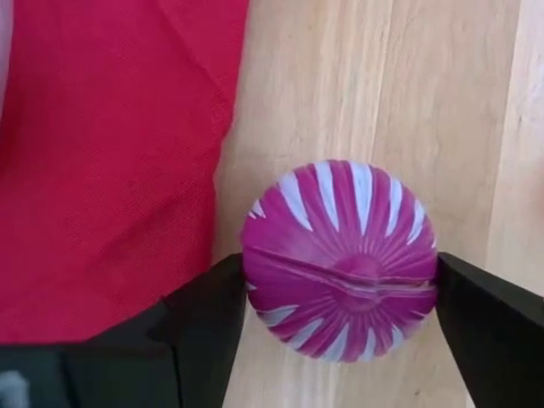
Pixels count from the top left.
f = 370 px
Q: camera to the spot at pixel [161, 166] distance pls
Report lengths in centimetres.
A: 11.6 cm from the camera.
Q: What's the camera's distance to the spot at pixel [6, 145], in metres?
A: Depth: 0.115 m.
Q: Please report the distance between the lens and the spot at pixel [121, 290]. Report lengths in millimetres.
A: Roughly 116 mm from the viewpoint.
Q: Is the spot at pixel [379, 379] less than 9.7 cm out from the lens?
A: No.
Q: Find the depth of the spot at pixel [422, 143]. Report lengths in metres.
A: Around 0.127 m.
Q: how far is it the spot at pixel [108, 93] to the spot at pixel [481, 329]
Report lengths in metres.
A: roughly 0.120 m
